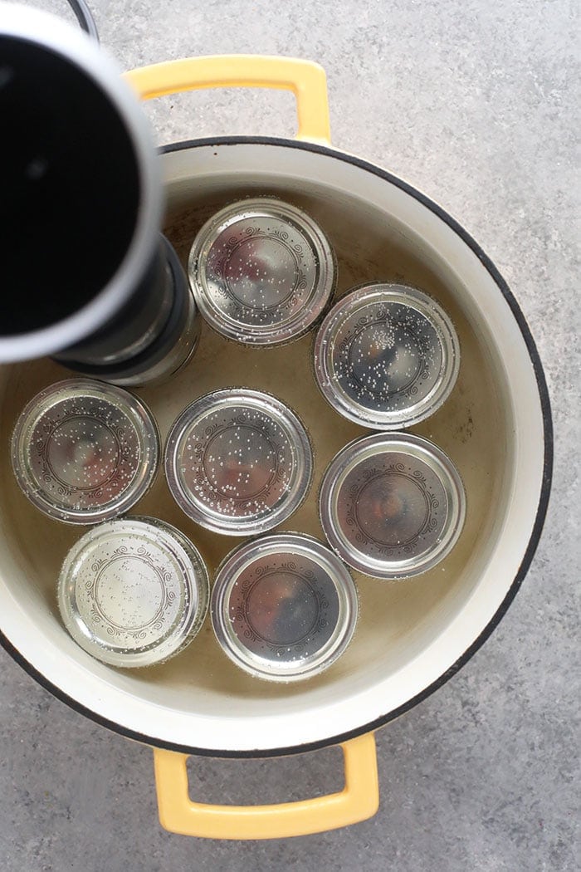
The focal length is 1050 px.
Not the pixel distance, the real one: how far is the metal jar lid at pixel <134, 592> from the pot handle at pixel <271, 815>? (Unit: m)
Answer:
approx. 0.126 m
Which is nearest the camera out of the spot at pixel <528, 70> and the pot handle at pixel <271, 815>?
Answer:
the pot handle at pixel <271, 815>
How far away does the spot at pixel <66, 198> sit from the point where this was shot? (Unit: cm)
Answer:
approx. 34.4 cm
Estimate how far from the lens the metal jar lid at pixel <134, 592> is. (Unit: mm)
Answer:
approx. 521 mm
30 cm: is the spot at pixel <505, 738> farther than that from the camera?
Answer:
yes
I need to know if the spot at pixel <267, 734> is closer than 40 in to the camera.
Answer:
yes
